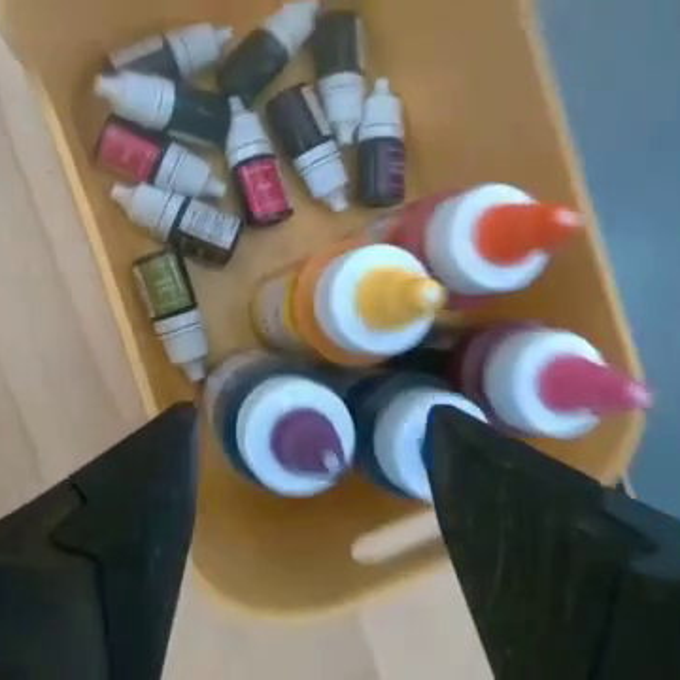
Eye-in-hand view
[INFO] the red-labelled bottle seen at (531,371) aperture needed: 3 centimeters
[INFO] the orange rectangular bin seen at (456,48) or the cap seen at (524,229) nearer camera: the cap
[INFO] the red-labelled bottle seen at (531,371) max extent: 5 centimeters
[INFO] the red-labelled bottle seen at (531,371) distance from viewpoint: 16 centimeters
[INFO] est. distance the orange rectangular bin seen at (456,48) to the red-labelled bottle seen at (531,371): 12 centimeters
